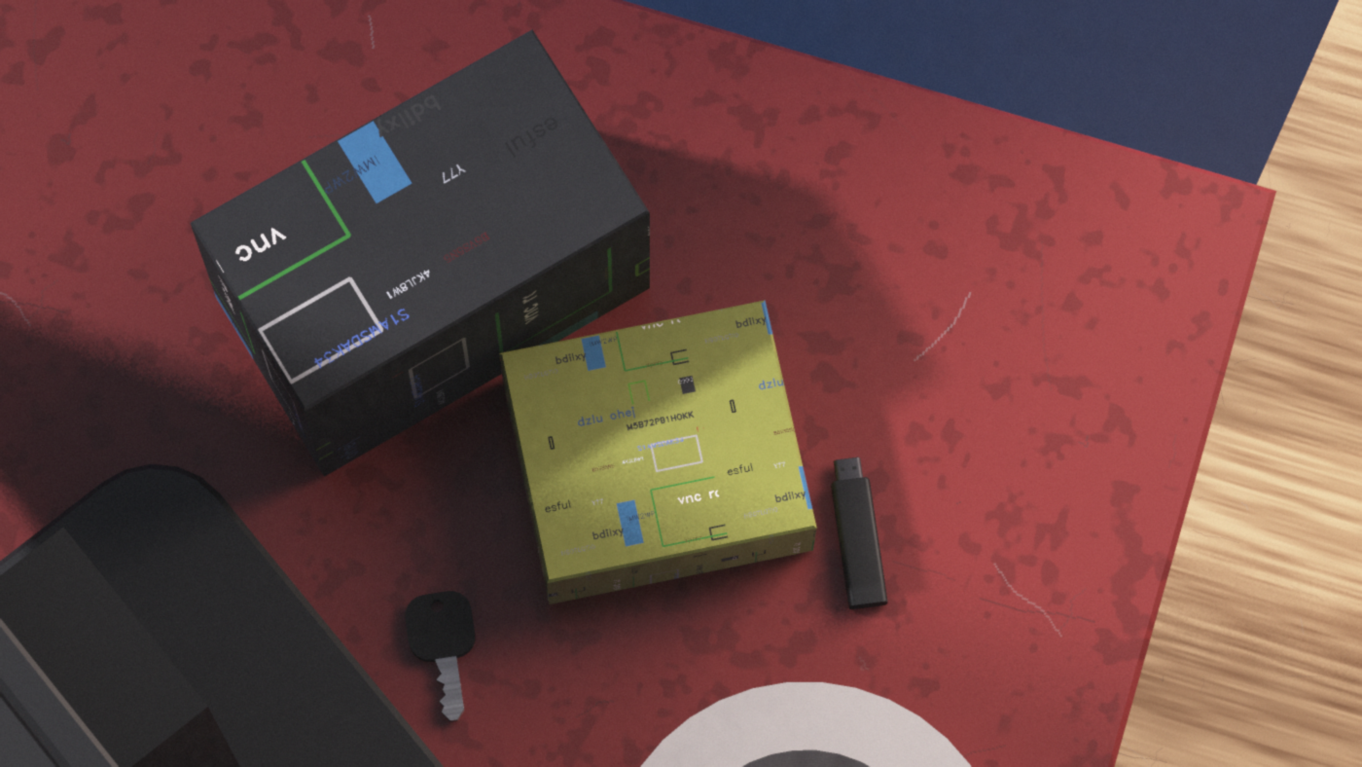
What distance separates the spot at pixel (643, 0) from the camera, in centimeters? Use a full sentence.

Seen from the camera, the spot at pixel (643, 0) lies at a depth of 160.9 cm.

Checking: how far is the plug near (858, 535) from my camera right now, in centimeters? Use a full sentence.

From where the picture was taken, the plug near (858, 535) is about 121.2 cm away.

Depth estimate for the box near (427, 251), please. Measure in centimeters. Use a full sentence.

The estimated depth of the box near (427, 251) from the camera is 116.3 cm.

